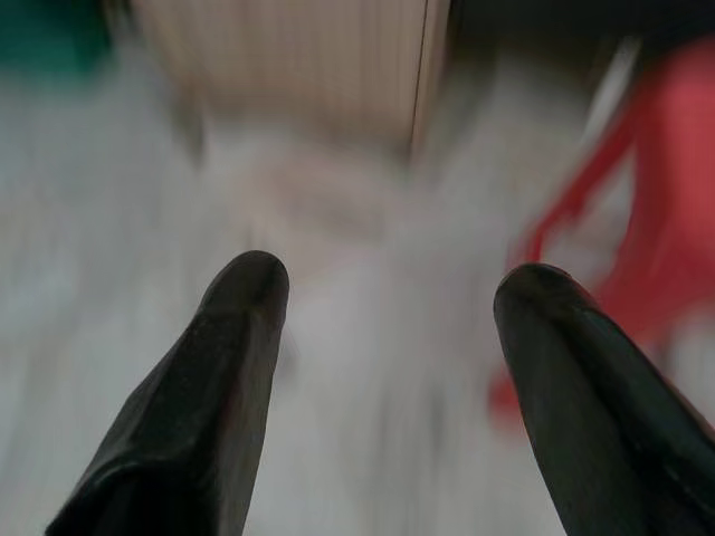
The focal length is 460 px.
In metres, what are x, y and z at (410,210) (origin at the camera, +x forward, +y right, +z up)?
(0.943, 0.101, 0.113)

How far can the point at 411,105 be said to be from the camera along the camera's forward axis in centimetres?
86.8

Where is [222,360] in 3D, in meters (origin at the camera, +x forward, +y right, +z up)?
(0.063, -0.019, -0.013)

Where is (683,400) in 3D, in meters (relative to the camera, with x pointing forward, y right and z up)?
(0.062, 0.044, -0.018)

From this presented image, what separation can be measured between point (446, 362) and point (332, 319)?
0.214 m

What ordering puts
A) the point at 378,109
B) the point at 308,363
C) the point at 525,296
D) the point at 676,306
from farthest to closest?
the point at 378,109, the point at 308,363, the point at 676,306, the point at 525,296

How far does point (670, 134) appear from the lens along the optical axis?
1.424ft

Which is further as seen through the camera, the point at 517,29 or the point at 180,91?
the point at 180,91

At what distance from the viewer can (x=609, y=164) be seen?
580 mm

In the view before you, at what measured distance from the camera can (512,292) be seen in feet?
0.328

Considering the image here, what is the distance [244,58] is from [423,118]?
1.231 feet

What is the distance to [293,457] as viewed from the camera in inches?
27.51

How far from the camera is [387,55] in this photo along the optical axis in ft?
2.628

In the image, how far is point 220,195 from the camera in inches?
38.00

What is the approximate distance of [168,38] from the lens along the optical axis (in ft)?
2.941

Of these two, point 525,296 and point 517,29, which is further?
point 517,29

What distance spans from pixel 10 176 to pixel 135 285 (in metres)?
0.441

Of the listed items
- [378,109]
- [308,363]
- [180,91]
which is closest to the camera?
[308,363]

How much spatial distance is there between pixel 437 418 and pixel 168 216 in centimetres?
65.8

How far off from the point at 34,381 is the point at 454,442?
0.728 metres

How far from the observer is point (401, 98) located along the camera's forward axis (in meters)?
0.863

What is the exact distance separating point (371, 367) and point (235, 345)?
2.421ft
